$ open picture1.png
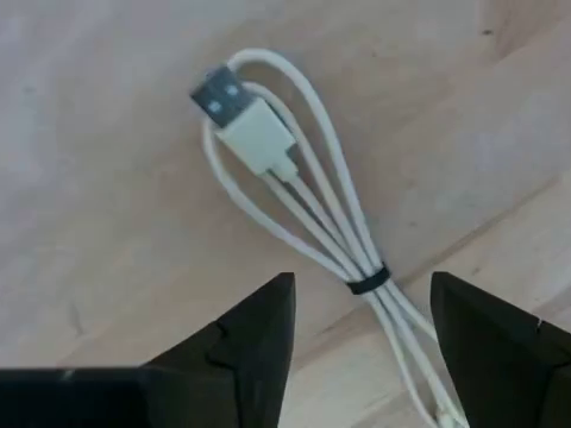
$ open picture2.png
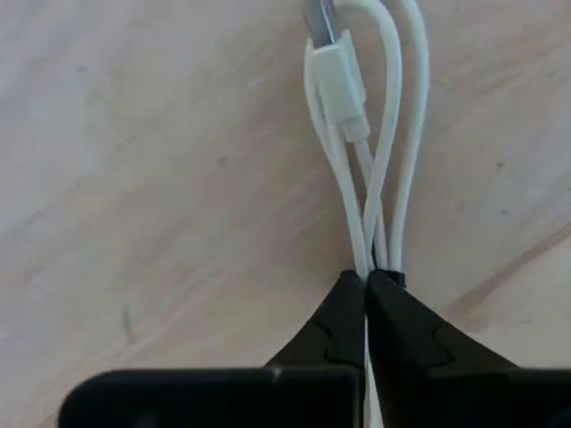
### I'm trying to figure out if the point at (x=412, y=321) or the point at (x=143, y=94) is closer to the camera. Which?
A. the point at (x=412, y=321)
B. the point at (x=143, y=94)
A.

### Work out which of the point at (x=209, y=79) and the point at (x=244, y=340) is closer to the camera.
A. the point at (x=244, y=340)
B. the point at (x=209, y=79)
B.

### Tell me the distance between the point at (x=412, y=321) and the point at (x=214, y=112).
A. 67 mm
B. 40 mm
A.

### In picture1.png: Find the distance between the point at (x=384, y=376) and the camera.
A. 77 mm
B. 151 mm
B.

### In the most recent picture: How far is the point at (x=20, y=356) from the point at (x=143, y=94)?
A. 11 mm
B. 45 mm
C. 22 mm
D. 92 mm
D.

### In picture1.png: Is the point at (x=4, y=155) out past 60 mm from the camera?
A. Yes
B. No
A.

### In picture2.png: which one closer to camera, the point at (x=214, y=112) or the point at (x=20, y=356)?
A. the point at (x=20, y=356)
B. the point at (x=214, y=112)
B.

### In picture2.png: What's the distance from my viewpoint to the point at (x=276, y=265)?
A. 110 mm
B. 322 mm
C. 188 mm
A.

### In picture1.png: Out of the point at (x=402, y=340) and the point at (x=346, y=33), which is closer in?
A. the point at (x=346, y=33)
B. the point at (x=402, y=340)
A.

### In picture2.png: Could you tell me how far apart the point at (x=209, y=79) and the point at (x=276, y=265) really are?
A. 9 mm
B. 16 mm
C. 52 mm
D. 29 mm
C.

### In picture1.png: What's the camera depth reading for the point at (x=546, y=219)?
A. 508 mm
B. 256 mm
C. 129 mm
C.

